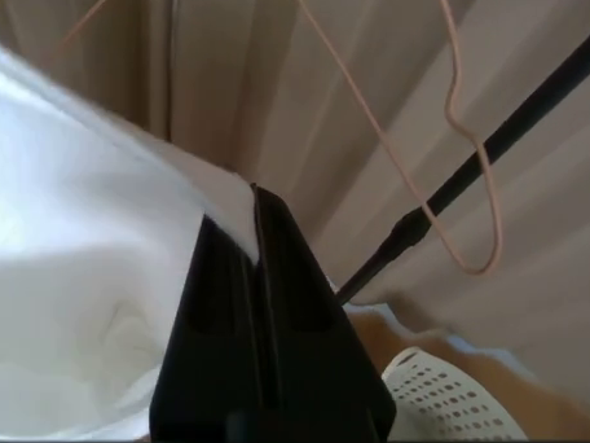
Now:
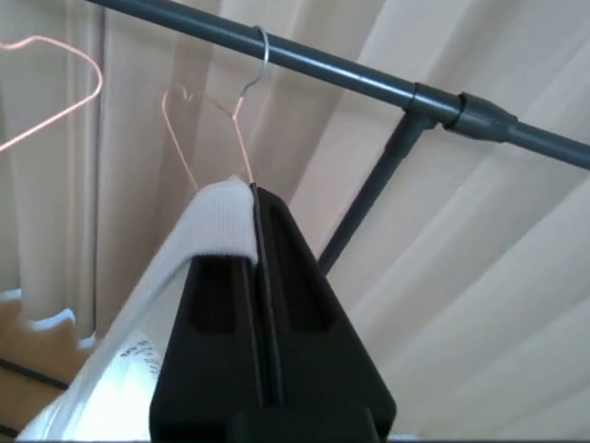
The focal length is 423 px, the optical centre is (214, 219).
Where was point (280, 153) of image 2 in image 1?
[407, 16]
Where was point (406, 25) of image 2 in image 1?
out of view
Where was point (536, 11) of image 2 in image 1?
out of view
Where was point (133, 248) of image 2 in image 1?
[213, 145]
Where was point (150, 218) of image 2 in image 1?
[233, 109]
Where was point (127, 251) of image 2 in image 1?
[206, 149]
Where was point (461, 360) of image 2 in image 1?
out of view
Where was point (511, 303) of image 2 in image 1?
out of view
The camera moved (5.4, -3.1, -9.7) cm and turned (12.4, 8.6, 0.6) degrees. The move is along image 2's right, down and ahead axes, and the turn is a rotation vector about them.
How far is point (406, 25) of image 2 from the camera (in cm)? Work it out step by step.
Match in image 1: out of view, so can't triangulate
Depth by eye ≈ 56.9 cm
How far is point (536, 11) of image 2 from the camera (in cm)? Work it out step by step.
Match in image 1: out of view, so can't triangulate
Depth by eye ≈ 52.4 cm
